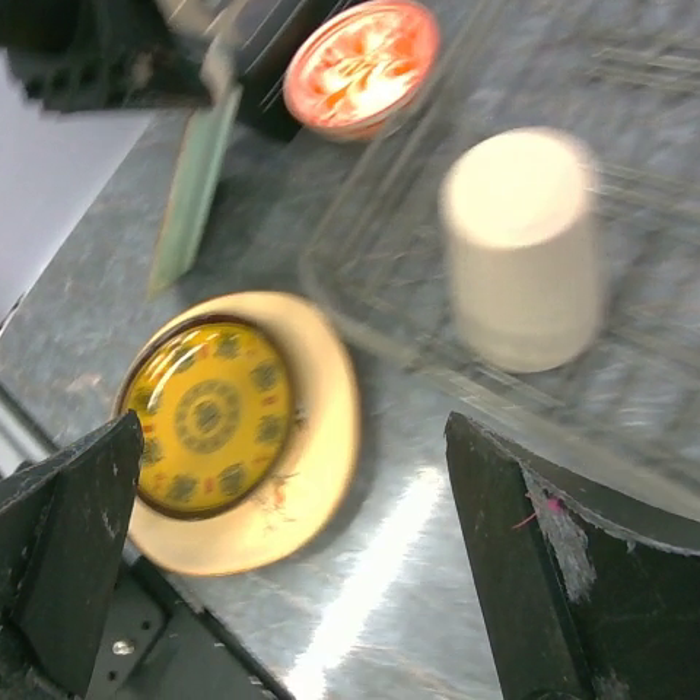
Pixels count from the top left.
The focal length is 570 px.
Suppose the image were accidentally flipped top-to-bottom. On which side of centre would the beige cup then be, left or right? right
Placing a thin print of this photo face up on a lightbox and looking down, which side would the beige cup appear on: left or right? right
